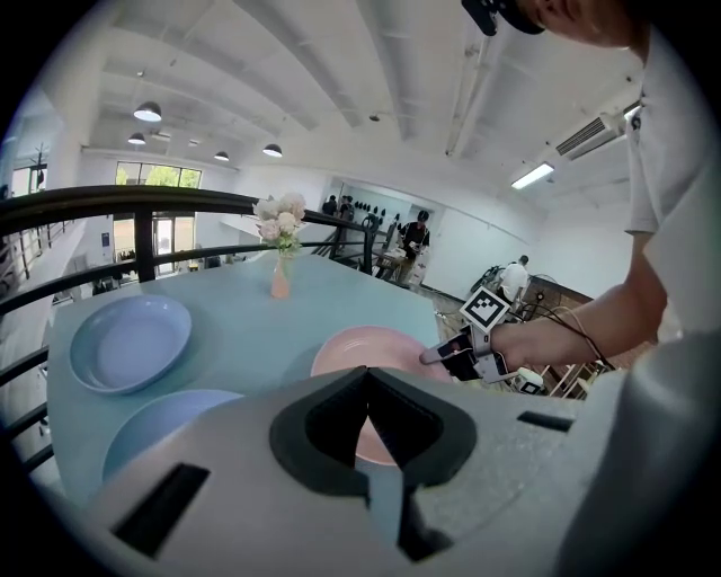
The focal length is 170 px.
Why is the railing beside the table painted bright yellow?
It isn't yellow; the railing is black.
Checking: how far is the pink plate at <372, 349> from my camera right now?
34.0 centimeters.
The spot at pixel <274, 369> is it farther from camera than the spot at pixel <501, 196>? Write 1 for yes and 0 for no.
0
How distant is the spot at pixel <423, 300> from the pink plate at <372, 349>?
63.1 centimeters.
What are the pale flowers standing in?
The flowers are in a small vase on the table.
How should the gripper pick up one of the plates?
Grip it gently by the rim and keep it level while lifting.
